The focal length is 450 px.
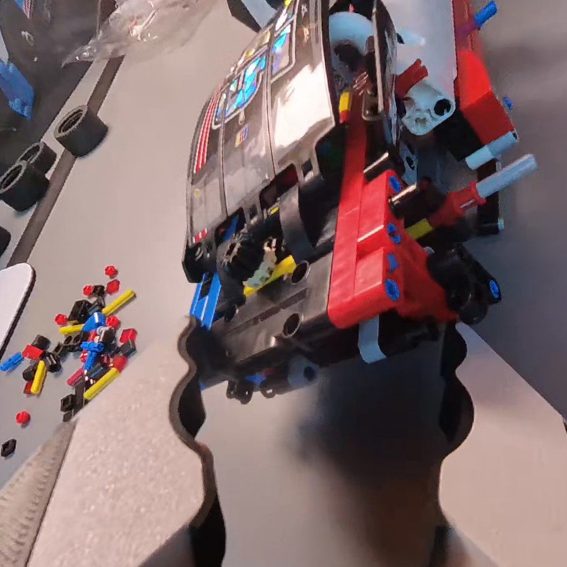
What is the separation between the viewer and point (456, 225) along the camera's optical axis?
13.4 cm

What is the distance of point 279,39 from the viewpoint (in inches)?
6.22

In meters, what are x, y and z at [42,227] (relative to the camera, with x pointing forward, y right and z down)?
(0.419, -0.203, -0.040)

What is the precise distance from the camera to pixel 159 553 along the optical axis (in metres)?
0.06

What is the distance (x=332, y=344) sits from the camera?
0.12 meters

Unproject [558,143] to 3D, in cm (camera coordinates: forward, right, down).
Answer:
(19.5, 12.0, -5.8)

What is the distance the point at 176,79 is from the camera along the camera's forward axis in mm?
457

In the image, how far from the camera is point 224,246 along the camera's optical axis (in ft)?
0.48

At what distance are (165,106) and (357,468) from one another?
0.37 m

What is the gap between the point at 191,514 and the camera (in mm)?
67

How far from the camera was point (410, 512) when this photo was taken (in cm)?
13.4
